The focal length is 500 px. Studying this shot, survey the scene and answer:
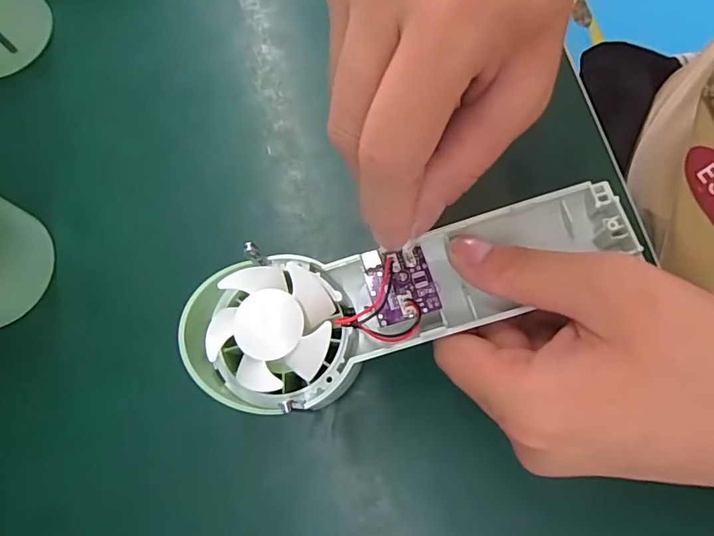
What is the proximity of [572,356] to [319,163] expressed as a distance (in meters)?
0.15

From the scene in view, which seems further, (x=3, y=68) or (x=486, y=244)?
(x=3, y=68)

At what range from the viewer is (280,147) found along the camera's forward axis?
25.6cm

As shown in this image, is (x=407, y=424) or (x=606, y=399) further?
(x=407, y=424)

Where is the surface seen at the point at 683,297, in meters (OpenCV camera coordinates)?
(0.101, 0.009, 0.155)

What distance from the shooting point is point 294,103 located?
0.861ft

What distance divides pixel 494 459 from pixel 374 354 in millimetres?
75

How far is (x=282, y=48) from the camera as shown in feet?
0.90

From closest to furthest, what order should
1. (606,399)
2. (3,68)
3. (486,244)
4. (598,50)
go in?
(606,399) → (486,244) → (3,68) → (598,50)

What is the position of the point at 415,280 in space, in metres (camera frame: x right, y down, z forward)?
(0.023, 0.005, 0.199)

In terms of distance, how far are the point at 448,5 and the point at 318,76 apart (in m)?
0.15

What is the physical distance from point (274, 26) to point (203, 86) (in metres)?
0.05

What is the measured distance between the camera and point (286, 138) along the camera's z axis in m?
0.26

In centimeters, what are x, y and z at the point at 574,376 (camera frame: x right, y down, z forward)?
(6.7, 3.3, 15.5)

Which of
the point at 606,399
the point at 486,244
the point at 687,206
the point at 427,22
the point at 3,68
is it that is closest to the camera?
the point at 427,22

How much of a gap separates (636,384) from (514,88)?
0.10 m

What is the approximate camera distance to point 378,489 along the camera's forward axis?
0.687ft

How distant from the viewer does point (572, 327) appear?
0.17 metres

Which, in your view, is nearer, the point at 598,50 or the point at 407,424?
the point at 407,424

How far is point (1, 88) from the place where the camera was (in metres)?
0.28

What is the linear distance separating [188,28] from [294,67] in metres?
0.07

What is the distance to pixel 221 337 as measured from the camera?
183mm

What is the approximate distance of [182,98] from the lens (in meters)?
0.27
